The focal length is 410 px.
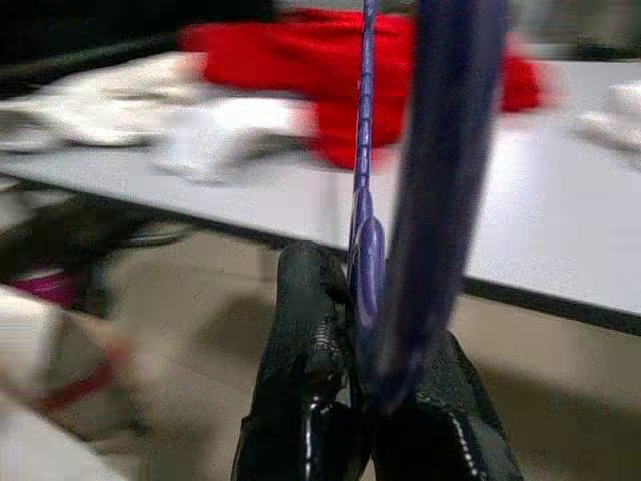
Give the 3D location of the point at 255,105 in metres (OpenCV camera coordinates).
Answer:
(-0.066, -0.136, 0.420)

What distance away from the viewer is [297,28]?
0.420m

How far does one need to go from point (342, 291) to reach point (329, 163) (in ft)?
1.011

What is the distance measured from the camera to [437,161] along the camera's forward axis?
48 mm

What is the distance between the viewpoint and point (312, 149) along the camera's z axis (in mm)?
398

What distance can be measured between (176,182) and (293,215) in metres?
0.137

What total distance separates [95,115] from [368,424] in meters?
0.565

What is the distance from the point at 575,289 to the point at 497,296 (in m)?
0.039

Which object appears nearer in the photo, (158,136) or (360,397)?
(360,397)

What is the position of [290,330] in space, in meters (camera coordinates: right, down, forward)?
(-0.005, 0.015, 0.066)

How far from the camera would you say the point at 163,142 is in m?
0.405

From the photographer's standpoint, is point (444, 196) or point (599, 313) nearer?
point (444, 196)

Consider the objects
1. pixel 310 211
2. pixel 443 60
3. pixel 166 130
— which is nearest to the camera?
pixel 443 60

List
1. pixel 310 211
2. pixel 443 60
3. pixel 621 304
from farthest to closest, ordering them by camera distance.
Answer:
pixel 310 211 > pixel 621 304 > pixel 443 60

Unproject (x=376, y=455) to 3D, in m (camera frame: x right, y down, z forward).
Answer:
(0.009, 0.034, 0.064)

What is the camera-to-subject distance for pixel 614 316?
20.4 centimetres

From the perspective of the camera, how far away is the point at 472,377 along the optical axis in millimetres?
65

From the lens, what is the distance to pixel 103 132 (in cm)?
48.5

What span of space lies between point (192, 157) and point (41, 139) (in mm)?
220

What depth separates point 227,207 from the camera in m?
0.329

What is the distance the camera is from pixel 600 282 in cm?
21.9

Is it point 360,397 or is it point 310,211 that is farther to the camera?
point 310,211

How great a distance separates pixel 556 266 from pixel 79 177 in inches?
16.89
